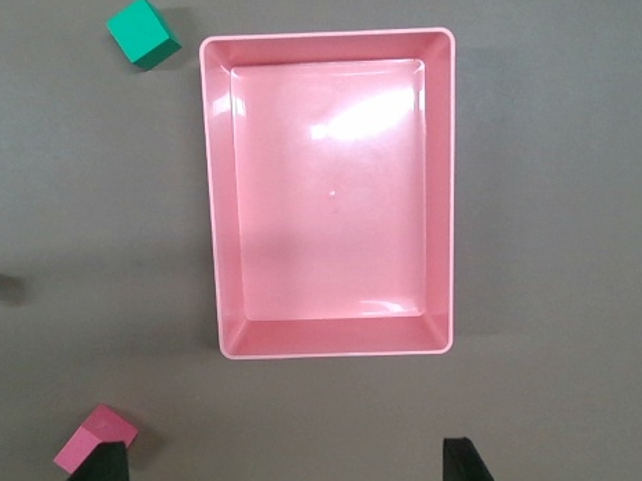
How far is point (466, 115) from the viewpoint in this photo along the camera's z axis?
0.609m

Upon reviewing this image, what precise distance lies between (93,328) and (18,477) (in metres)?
0.239

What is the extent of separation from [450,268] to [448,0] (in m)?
0.297

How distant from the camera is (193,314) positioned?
65.5cm

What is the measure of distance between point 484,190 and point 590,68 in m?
0.175

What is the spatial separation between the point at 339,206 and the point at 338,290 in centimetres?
10.2

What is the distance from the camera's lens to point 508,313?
644 millimetres

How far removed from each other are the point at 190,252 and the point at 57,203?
16.8cm

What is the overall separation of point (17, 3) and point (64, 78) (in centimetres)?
9.4

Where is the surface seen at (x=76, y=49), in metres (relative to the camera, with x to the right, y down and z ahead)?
(-0.277, -0.217, 0.609)

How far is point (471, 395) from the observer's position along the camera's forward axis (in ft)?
2.174

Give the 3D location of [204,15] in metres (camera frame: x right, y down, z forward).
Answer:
(-0.130, -0.250, 0.599)

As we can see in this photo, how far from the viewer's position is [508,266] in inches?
25.01

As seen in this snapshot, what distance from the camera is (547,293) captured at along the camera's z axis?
639mm

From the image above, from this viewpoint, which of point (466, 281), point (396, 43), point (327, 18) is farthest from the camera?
point (466, 281)

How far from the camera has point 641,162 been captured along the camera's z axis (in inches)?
24.10

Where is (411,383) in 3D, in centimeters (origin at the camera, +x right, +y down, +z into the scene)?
(11.3, 17.8, 66.2)

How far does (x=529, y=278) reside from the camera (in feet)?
2.090

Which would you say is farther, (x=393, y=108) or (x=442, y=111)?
(x=393, y=108)

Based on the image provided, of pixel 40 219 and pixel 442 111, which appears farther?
pixel 40 219

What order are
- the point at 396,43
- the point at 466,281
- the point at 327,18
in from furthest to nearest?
the point at 466,281 > the point at 327,18 > the point at 396,43

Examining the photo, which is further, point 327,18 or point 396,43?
point 327,18

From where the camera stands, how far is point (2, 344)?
0.667 metres
